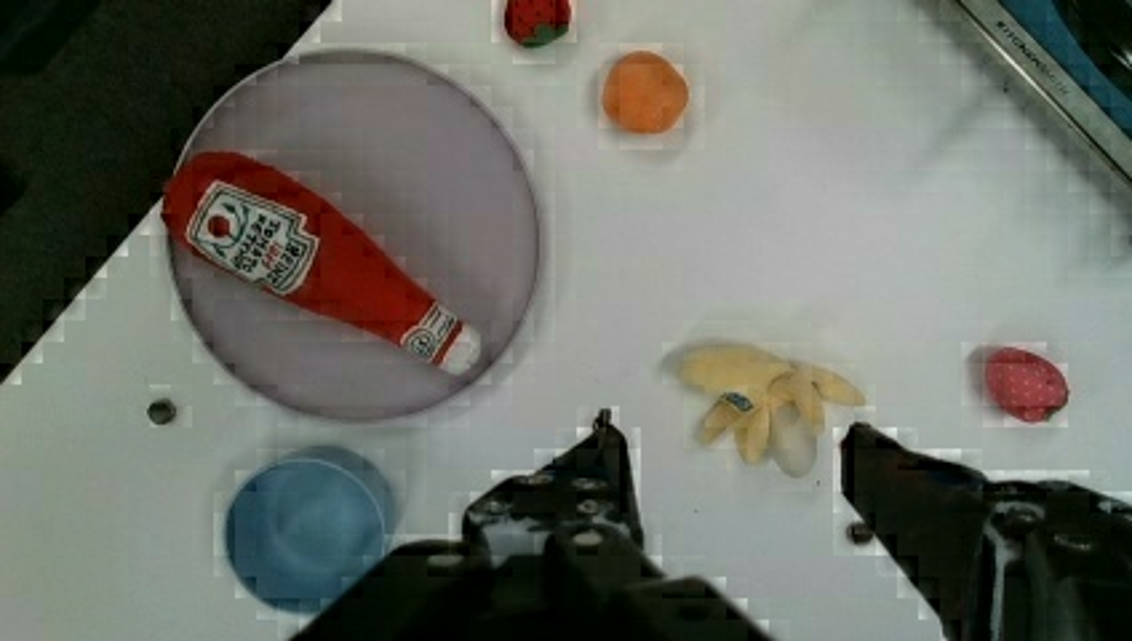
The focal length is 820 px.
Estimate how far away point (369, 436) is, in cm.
58.5
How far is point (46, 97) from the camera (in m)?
1.312
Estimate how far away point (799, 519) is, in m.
0.582
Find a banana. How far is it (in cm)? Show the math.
Pixel: (756, 388)
Edges: (742, 458), (773, 356)
Span in the image = √((773 - 742)² + (458 - 356)²) = 107 px
Physical span ≈ 7.5 cm
Distance = focal length × physical span / span in the image = 820 × 7.5 / 107 = 57.5 cm
